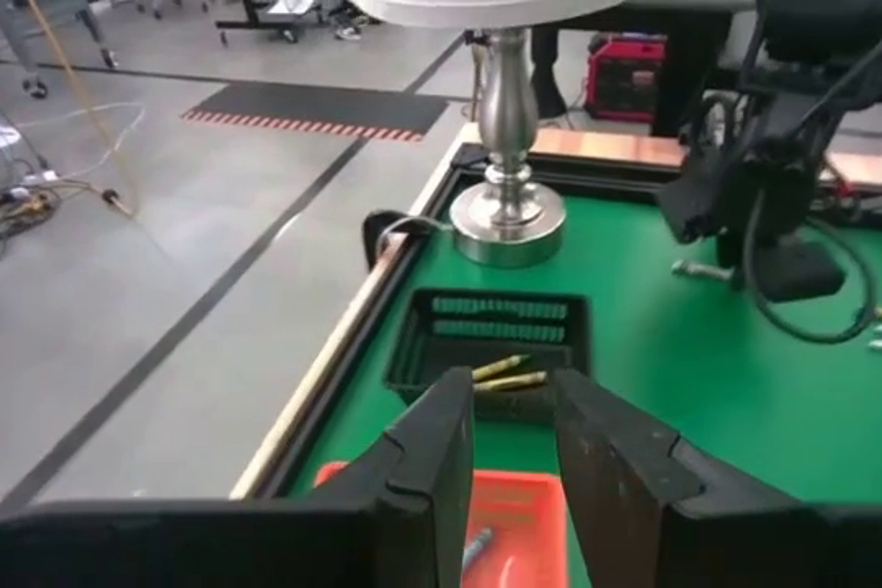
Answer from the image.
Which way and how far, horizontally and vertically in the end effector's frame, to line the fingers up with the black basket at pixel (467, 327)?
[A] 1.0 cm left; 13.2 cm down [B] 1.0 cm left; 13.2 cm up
A
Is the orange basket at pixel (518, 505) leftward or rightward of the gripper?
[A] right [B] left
A
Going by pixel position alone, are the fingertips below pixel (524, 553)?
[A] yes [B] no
B
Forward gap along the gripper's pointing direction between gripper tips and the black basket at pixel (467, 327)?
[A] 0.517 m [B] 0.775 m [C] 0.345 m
C
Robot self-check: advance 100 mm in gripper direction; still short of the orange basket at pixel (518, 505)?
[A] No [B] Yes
B
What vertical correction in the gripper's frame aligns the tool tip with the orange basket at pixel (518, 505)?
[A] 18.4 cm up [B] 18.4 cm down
B
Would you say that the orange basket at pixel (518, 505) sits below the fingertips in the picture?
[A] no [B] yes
B
